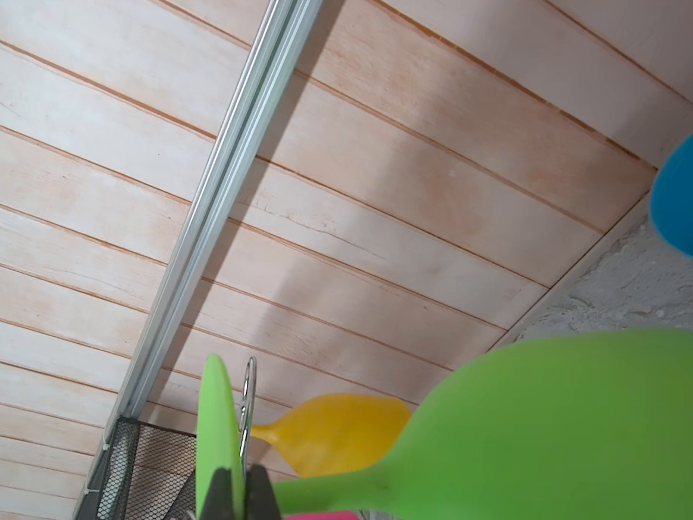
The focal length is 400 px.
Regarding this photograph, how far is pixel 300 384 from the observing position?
1.740 ft

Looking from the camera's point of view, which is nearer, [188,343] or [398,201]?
[398,201]

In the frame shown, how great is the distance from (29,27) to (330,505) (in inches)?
14.09

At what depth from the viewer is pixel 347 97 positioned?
35.5cm

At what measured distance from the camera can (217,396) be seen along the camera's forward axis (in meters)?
0.10

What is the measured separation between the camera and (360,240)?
17.15 inches

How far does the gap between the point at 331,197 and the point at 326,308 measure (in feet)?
0.43

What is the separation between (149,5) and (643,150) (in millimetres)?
452

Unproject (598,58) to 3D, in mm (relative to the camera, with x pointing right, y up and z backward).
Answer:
(195, 154, -394)

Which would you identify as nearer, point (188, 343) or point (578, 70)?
point (578, 70)

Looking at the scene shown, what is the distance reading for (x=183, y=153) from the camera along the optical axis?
0.34 metres

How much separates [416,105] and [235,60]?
0.16 meters

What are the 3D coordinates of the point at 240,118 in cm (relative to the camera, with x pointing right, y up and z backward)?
(-7.9, 9.9, -28.6)

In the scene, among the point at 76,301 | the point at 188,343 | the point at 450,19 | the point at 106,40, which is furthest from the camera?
the point at 188,343

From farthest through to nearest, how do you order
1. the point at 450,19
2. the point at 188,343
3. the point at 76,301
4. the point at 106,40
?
1. the point at 188,343
2. the point at 76,301
3. the point at 450,19
4. the point at 106,40

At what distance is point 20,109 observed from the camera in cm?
27.9

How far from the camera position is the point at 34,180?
311mm

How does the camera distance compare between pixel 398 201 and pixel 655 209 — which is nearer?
pixel 655 209

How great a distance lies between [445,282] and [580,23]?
0.788 ft

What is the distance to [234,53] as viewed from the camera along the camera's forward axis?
309 mm

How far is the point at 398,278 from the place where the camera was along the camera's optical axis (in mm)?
473

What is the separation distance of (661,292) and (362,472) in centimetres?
39.1

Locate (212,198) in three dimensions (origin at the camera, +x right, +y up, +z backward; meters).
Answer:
(-0.111, 0.048, -0.312)
